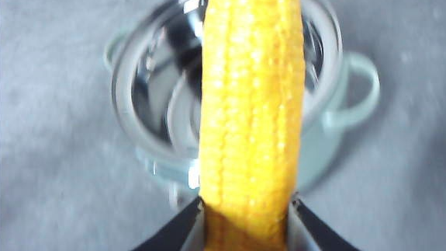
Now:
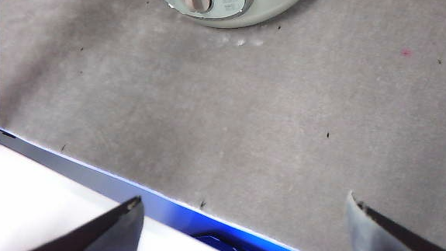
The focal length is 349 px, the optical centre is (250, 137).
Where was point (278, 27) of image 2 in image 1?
hidden
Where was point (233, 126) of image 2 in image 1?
out of view
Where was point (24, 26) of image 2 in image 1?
[12, 153]
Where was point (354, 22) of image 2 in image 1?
[370, 220]
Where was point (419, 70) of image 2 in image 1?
out of view
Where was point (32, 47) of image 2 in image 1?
[16, 183]
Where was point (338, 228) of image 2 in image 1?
out of view
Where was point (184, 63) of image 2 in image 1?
hidden
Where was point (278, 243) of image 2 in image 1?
out of view
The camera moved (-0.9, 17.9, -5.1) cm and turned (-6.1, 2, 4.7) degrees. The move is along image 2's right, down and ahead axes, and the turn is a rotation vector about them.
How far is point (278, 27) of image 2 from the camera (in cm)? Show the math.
In image 1: hidden, so can't triangulate
Depth ≈ 45.5 cm
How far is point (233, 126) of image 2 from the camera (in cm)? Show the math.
In image 1: out of view, so can't triangulate
Depth ≈ 42.0 cm
